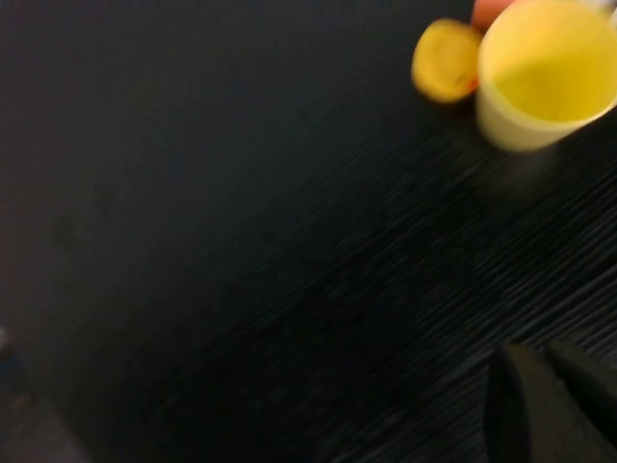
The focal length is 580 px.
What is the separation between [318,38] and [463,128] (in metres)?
0.134

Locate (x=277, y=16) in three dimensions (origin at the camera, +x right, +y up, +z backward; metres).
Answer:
(-0.027, 0.175, -0.469)

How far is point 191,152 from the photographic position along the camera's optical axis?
450mm

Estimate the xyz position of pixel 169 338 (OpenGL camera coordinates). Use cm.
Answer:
(-10.1, -7.2, -41.9)

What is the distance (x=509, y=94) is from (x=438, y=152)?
0.208ft

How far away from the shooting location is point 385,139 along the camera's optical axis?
0.432 metres

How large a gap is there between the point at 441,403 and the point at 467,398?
0.017 metres

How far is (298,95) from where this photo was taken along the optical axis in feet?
1.476

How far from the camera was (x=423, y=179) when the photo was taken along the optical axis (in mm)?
421

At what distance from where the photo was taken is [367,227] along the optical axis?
419mm

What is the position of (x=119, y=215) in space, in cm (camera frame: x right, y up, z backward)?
(-14.5, 1.7, -44.6)

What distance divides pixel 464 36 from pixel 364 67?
76mm

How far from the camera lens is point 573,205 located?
403mm

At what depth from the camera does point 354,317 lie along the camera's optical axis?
40.6 centimetres

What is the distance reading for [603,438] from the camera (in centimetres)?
8.1

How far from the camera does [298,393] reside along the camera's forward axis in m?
0.401

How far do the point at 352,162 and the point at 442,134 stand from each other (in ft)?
0.221

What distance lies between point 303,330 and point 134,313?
12.4 cm
